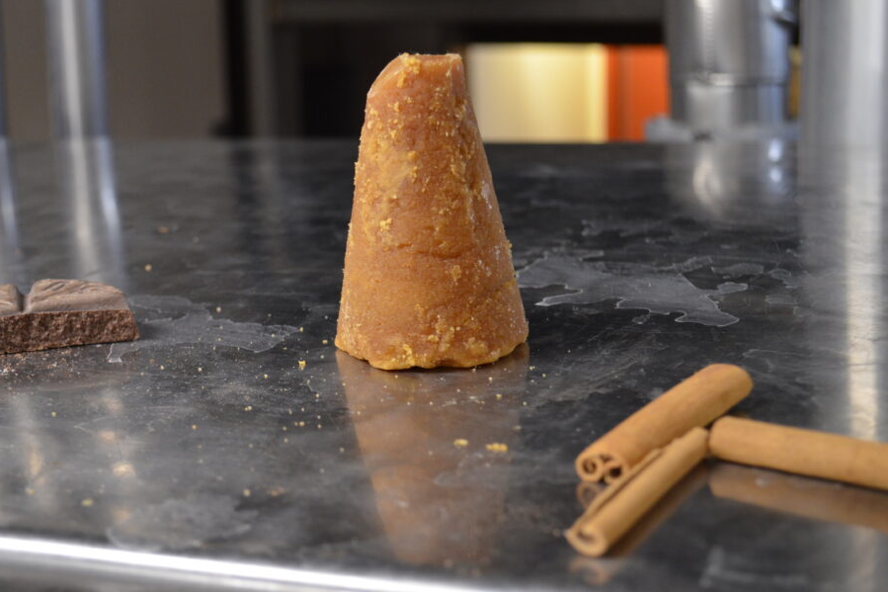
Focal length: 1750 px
Prompt: Tell me the distance from the viewpoint to the thin cinnamon stick at <665, 421>. (Unit: centimeters) Leave out the unit.
Response: 46.3

Prompt: what is distance between the brown sugar cone at <427, 230> and the point at <103, 305>
(Unit: centimeters) Leave out the unit.
Response: 11.3

Prompt: The chocolate bar piece at <21, 321> to the thin cinnamon stick at <665, 421>, how far? (Unit: centimeters) Leave out the unit.
Response: 21.2

Prompt: Guess how far the chocolate bar piece is from the lens. (Unit: centimeters) Leave out the unit.
Response: 55.6

Prompt: Estimate the true distance between the point at <789, 395> and the point at <390, 378>. (Unit: centimeters) Leave out the unit.
Response: 11.7

Prompt: Tell me how far into the scene the brown sugar cone at <427, 230> sits, measured from the camera. (Unit: centimeters) Leave out the unit.
Response: 52.7

Prompt: How far is the point at <390, 378> from where the picture was taken? (Unit: centimeters) Leave out the unit.
Response: 52.8

Prompt: How far away from the viewer does the point at <103, 305> sit? (Unit: centimeters) Leave out the unit.
Response: 56.5

